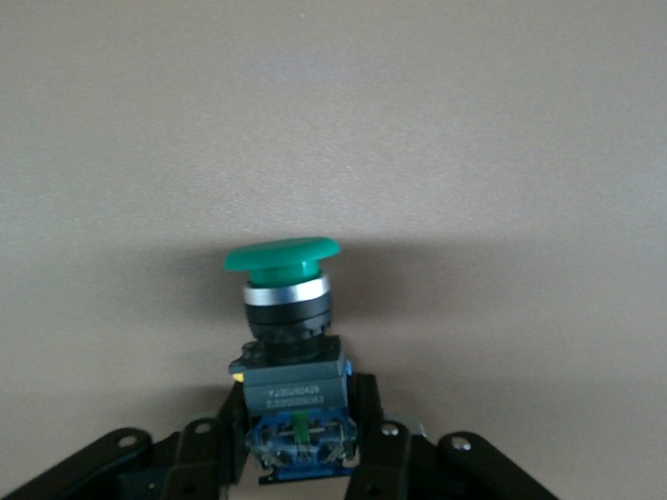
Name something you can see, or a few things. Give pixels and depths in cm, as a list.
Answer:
- button [287, 314]: 12.6 cm

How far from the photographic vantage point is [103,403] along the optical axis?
15.6 centimetres

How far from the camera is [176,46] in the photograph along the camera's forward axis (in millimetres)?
151

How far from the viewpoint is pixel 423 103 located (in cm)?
15.1

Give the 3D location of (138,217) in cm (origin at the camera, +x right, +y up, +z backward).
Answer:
(-7.6, 1.3, -15.3)

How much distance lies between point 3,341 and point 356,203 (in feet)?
0.48

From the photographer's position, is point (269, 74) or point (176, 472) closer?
point (176, 472)

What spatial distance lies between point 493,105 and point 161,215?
13.3 cm

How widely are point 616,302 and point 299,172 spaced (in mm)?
131

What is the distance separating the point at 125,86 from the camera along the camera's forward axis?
0.497 ft

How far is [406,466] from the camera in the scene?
0.325 feet

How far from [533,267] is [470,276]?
0.95 inches

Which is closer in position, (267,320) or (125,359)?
(267,320)

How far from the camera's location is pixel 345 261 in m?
0.15

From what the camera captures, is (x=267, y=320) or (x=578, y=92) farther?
(x=578, y=92)

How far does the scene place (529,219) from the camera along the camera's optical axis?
153mm

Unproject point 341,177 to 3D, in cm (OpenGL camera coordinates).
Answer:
(0.2, 2.8, -15.2)

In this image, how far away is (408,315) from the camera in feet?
0.51
